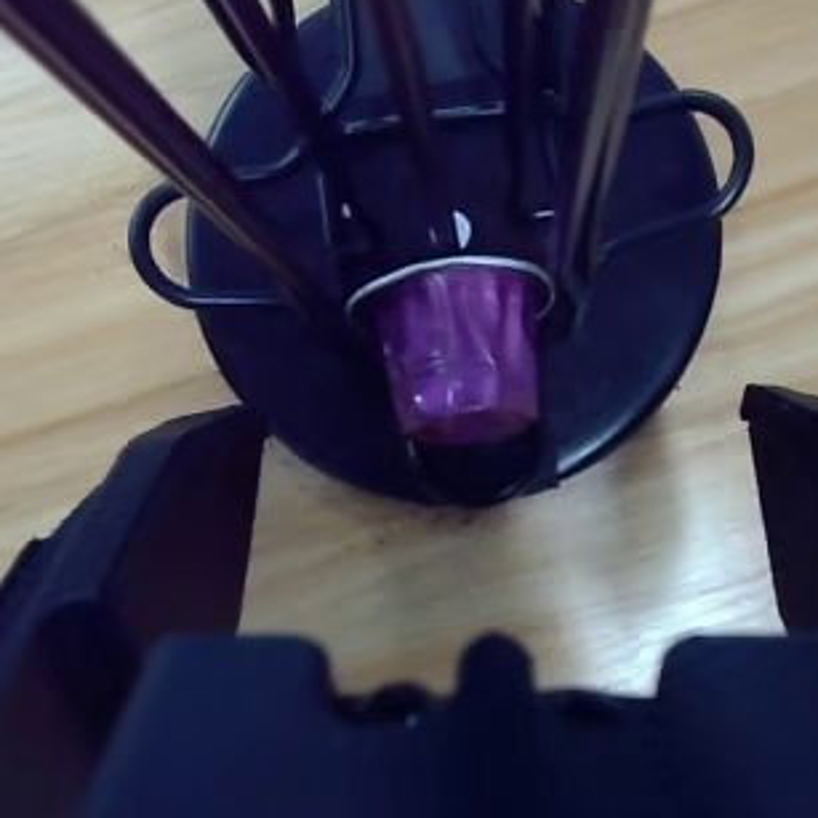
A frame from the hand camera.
Edge to edge, how wide is the purple capsule at (459, 355)? (Unit: centimetres)
2.6cm
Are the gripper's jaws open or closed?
The gripper's jaws are open.
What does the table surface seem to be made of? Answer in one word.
Wood
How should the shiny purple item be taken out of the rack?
Grip it gently, avoiding the surrounding wires.
